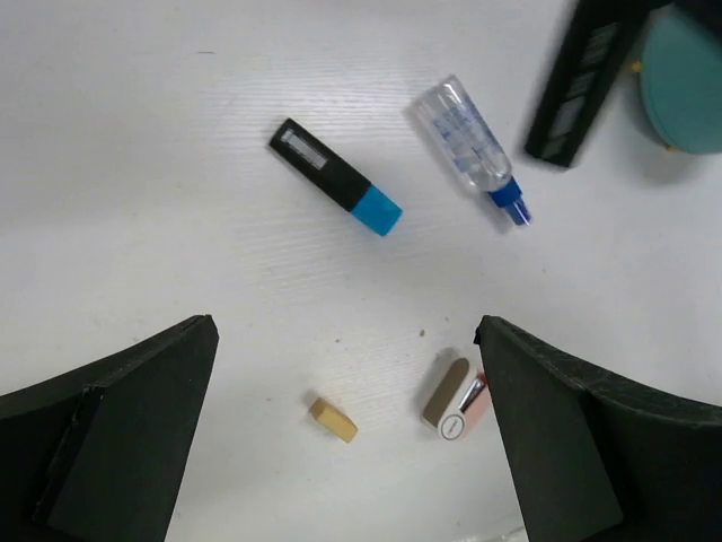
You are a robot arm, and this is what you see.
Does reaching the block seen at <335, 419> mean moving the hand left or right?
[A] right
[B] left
B
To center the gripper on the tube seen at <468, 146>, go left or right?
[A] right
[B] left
A
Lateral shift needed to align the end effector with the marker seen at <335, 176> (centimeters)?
left: 1.3 centimeters
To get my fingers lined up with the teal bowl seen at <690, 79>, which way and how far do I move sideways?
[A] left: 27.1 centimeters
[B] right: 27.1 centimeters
B
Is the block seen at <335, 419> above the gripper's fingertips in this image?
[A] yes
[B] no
B
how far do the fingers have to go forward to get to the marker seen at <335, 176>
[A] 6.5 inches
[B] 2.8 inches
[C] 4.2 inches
A
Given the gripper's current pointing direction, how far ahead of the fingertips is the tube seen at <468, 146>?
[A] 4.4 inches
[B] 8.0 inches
B
